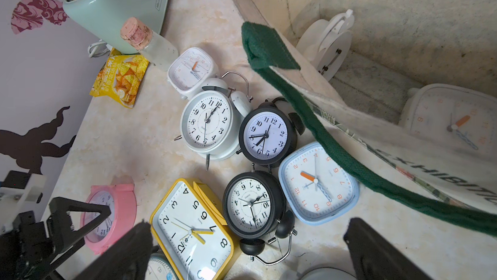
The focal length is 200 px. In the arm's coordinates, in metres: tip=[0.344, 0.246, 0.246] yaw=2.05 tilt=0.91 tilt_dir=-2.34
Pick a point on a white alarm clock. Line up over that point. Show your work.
White alarm clock: at (193, 67)
Spot straight below the gripper: (307, 214)
Error right in the picture ≈ -0.204 m
Error up in the picture ≈ 0.252 m
Picture right, in the arm's axes = (cos(yaw), sin(yaw)) = (cos(2.05), sin(2.05)) = (-0.461, 0.887)
Picture up, in the arm's axes = (-sin(yaw), cos(yaw)) = (-0.887, -0.461)
Move = error right * picture right + error up * picture up = -0.204 * (-0.461, 0.887) + 0.252 * (-0.887, -0.461) = (-0.129, -0.297) m
Goal = tip + move = (0.344, 0.246) + (-0.129, -0.297) = (0.215, -0.051) m
Distance to move = sqrt((-0.129)^2 + (-0.297)^2) = 0.324 m
Already lined up (within 0.02 m)? 0.324 >= 0.02, so no
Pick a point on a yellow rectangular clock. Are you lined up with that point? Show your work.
Yellow rectangular clock: at (193, 235)
Spot straight below the gripper: (307, 214)
Error right in the picture ≈ -0.178 m
Error up in the picture ≈ -0.032 m
Picture right, in the arm's axes = (cos(yaw), sin(yaw)) = (cos(2.05), sin(2.05)) = (-0.461, 0.887)
Picture up, in the arm's axes = (-sin(yaw), cos(yaw)) = (-0.887, -0.461)
Move = error right * picture right + error up * picture up = -0.178 * (-0.461, 0.887) + (-0.032) * (-0.887, -0.461) = (0.110, -0.143) m
Goal = tip + move = (0.344, 0.246) + (0.110, -0.143) = (0.454, 0.103) m
Distance to move = sqrt(0.110^2 + (-0.143)^2) = 0.180 m
Lined up (within 0.02 m)? 0.180 >= 0.02, so no
